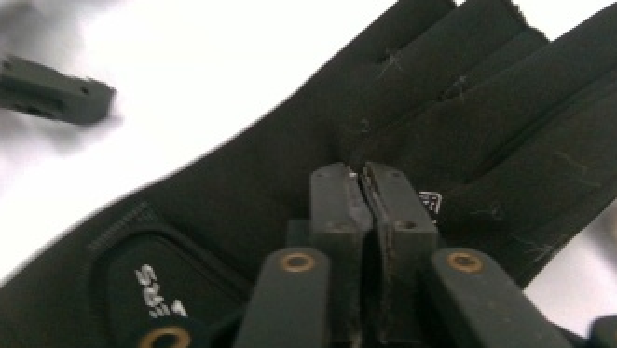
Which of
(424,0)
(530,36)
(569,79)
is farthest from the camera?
(424,0)

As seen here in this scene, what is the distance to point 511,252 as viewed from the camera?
0.105m

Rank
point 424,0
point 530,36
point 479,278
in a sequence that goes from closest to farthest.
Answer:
1. point 479,278
2. point 530,36
3. point 424,0

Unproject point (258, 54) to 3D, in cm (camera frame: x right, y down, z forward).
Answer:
(-2.3, -5.6, 19.2)

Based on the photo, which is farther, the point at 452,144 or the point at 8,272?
the point at 8,272

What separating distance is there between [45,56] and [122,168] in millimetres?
92

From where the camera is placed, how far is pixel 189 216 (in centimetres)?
14.6

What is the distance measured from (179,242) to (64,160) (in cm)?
8.9

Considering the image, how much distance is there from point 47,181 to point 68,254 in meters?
0.058

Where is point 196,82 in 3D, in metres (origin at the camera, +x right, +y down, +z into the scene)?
(-0.052, -0.043, 0.191)

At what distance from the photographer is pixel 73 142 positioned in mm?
188

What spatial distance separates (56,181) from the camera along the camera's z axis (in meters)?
0.180

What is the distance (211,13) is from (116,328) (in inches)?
6.12

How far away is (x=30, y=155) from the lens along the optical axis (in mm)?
189

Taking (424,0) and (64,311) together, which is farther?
(424,0)

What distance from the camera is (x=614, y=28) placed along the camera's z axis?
116 mm

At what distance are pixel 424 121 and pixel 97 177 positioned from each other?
0.138m

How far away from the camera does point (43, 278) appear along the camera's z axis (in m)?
0.138

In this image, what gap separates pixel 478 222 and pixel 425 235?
0.148ft

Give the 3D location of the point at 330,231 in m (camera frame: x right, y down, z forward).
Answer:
(0.004, 0.011, 0.076)

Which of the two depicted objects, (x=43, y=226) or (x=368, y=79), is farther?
(x=43, y=226)

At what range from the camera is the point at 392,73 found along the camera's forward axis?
142mm

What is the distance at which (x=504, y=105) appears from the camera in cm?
12.0
